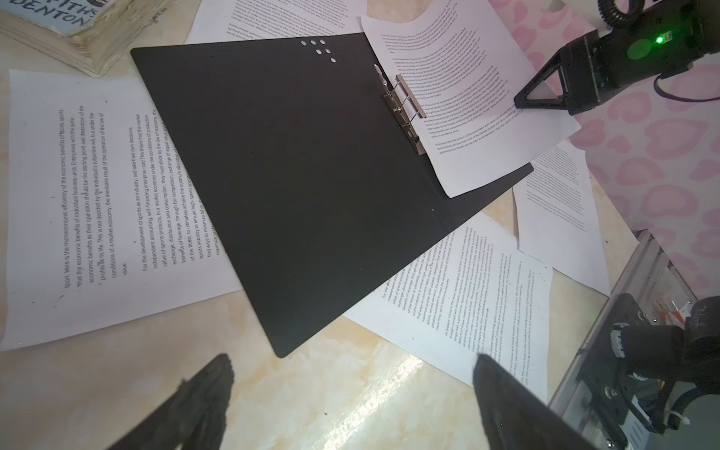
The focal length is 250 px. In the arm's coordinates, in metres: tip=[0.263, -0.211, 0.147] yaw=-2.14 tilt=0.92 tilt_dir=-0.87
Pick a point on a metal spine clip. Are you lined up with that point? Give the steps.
Metal spine clip: at (396, 105)
Spot straight below the gripper: (289, 352)
Gap right in the image ≈ 0.121 m
Gap up in the image ≈ 0.290 m
Image right, in the arm's axes = (cos(yaw), sin(yaw)) = (cos(-2.14), sin(-2.14)) = (-0.539, -0.842)
Image up, in the arm's axes = (-sin(yaw), cos(yaw)) = (0.842, -0.539)
Move = gap right × image right + gap up × image up = 0.121 × (-0.539, -0.842) + 0.290 × (0.842, -0.539) = (0.179, -0.258) m
New position = tip + move = (0.263, -0.211) + (0.179, -0.258) = (0.442, -0.469) m
Distance to move = √(0.179² + (-0.258)²) = 0.314 m
Lined up (within 0.02 m)? 0.314 ≥ 0.02, so no
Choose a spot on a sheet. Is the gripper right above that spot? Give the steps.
Sheet: at (116, 254)
Spot straight below the gripper: (289, 352)
Gap right in the image ≈ -0.136 m
Gap up in the image ≈ 0.068 m
Image right, in the arm's axes = (cos(yaw), sin(yaw)) = (cos(-2.14), sin(-2.14)) = (-0.539, -0.842)
Image up, in the arm's axes = (-sin(yaw), cos(yaw)) = (0.842, -0.539)
Move = gap right × image right + gap up × image up = -0.136 × (-0.539, -0.842) + 0.068 × (0.842, -0.539) = (0.131, 0.078) m
New position = tip + move = (0.263, -0.211) + (0.131, 0.078) = (0.394, -0.133) m
Distance to move = √(0.131² + 0.078²) = 0.152 m
Lined up (within 0.02 m)? 0.152 ≥ 0.02, so no
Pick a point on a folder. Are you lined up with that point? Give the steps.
Folder: at (326, 202)
Spot straight below the gripper: (289, 352)
Gap right in the image ≈ 0.028 m
Gap up in the image ≈ 0.137 m
Image right, in the arm's axes = (cos(yaw), sin(yaw)) = (cos(-2.14), sin(-2.14)) = (-0.539, -0.842)
Image up, in the arm's axes = (-sin(yaw), cos(yaw)) = (0.842, -0.539)
Move = gap right × image right + gap up × image up = 0.028 × (-0.539, -0.842) + 0.137 × (0.842, -0.539) = (0.100, -0.097) m
New position = tip + move = (0.263, -0.211) + (0.100, -0.097) = (0.363, -0.308) m
Distance to move = √(0.100² + (-0.097)²) = 0.139 m
Lined up (within 0.02 m)? 0.139 ≥ 0.02, so no
